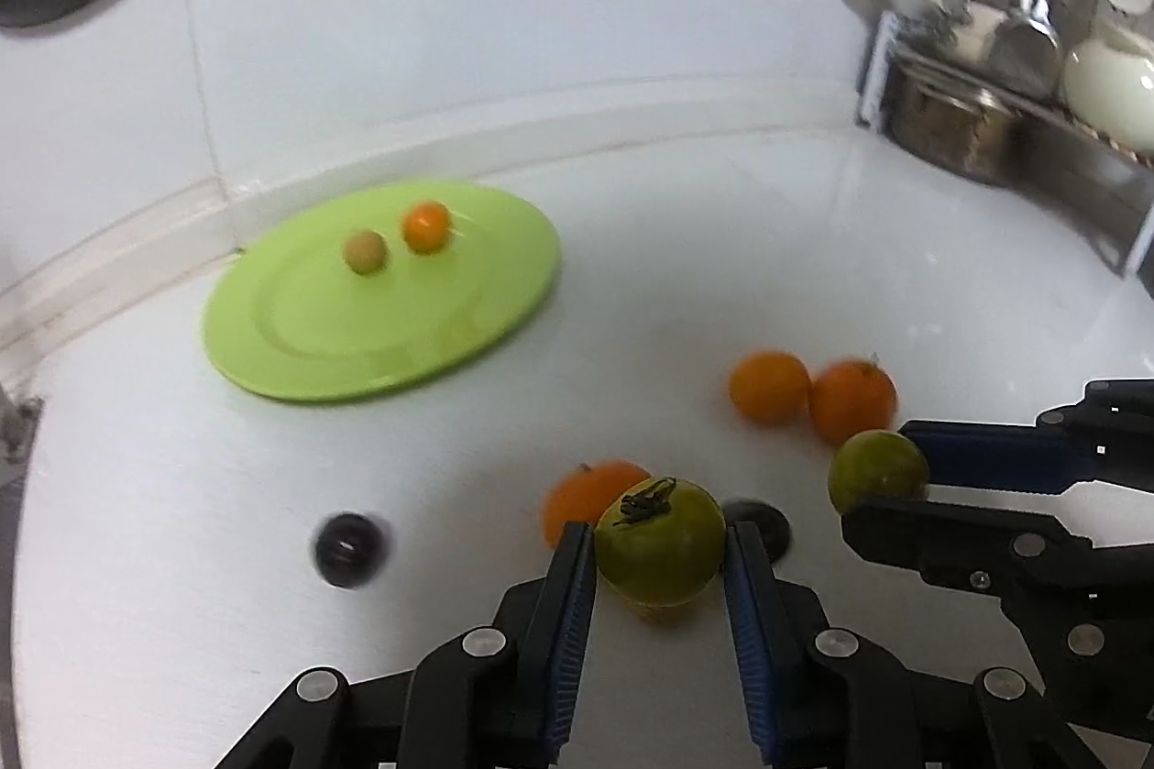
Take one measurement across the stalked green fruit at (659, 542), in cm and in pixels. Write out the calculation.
Physical span ≈ 3.0 cm
Opposite edges: (659, 477), (659, 609)
Span in the image = 609 - 477 = 132 px
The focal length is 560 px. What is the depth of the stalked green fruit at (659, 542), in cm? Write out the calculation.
Distance from the camera = focal length * physical span / span in the image = 560 * 3.0 / 132 = 12.7 cm
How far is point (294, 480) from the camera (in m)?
0.203
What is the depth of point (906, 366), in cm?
29.4
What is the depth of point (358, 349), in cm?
25.5
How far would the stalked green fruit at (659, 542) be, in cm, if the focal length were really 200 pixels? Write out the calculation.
Distance from the camera = focal length * physical span / span in the image = 200 * 3.0 / 132 = 4.5 cm
